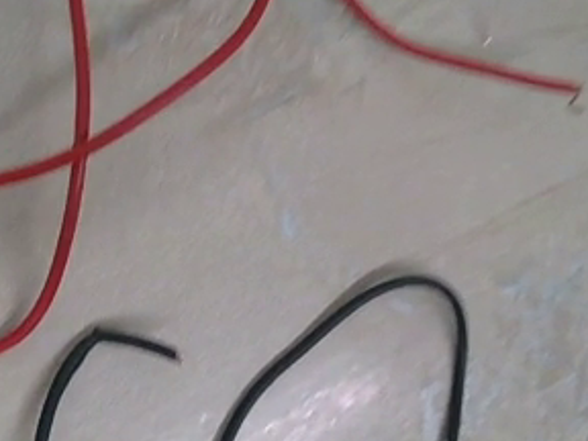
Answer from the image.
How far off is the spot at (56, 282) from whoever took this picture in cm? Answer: Approximately 18.6 cm.
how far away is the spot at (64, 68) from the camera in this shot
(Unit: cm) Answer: 19.1 cm.
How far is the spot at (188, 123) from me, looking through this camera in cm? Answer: 20.6 cm.
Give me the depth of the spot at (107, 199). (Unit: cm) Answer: Its depth is about 19.4 cm.
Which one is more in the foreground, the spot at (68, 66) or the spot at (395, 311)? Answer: The spot at (68, 66) is in front.
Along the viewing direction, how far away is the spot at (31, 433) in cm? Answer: That's 18.2 cm.
